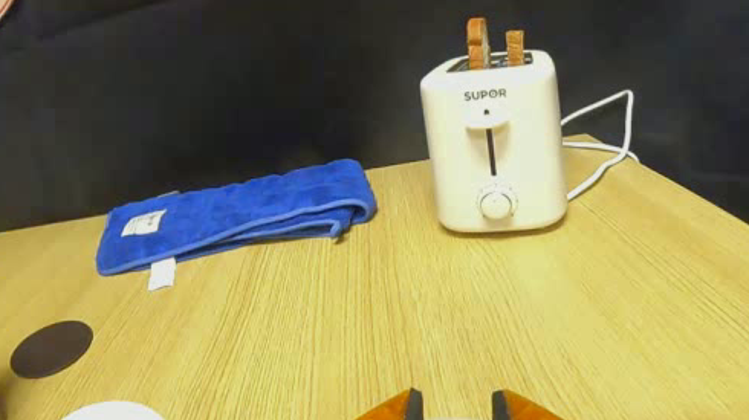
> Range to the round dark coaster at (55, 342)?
It's about 31.8 centimeters away.
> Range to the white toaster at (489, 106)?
It's about 41.3 centimeters away.
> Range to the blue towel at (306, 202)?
It's about 53.8 centimeters away.
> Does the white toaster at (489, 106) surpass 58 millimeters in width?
yes
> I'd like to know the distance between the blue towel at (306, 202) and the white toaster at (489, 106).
Just about 25.3 centimeters.
